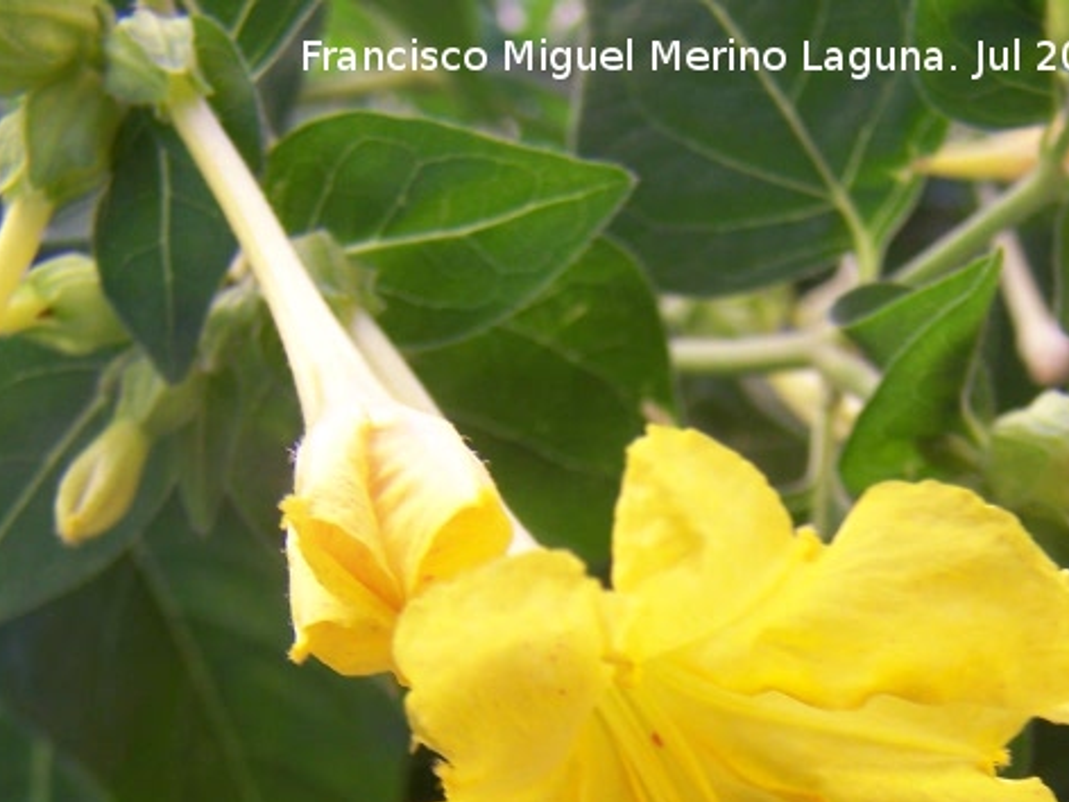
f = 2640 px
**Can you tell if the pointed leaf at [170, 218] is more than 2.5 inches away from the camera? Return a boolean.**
true

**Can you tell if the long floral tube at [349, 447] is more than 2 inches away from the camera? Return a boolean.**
true

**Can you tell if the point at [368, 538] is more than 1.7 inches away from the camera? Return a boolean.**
true

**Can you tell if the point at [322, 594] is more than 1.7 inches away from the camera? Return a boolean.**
true

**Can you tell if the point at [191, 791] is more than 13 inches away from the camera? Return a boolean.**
false

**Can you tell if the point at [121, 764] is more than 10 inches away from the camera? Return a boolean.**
false

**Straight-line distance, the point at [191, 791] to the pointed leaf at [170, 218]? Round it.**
roughly 2 inches

